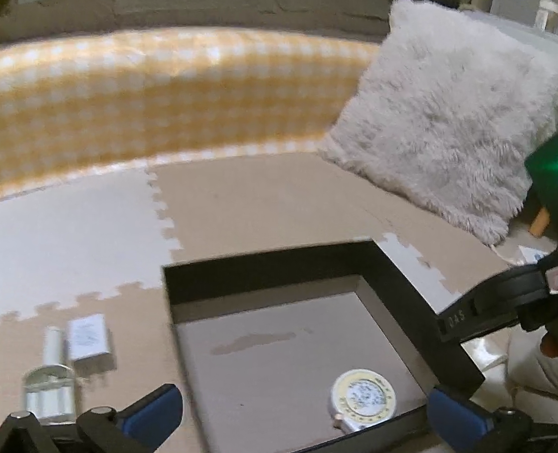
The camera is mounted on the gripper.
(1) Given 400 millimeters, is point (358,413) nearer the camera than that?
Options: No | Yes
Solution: Yes
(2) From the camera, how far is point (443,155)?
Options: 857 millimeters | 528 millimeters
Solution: 528 millimeters
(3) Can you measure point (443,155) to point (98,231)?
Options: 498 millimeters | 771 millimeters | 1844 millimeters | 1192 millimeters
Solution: 498 millimeters
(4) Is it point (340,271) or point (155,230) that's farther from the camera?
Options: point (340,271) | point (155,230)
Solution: point (155,230)
